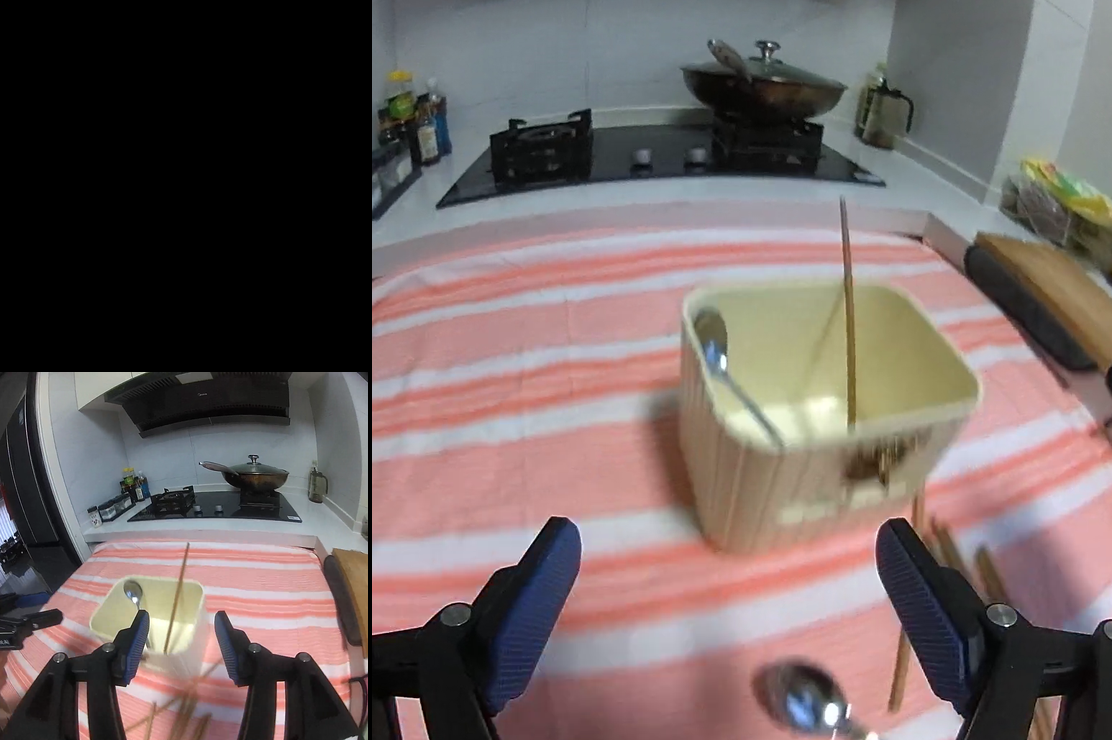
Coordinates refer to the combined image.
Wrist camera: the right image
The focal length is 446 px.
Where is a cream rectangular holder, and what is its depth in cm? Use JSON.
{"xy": [766, 476], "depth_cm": 20.8}
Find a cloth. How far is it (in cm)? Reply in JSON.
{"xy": [478, 434], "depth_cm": 32.5}
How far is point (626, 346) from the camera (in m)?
0.408
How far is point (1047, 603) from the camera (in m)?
0.255
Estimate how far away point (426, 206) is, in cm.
53.4
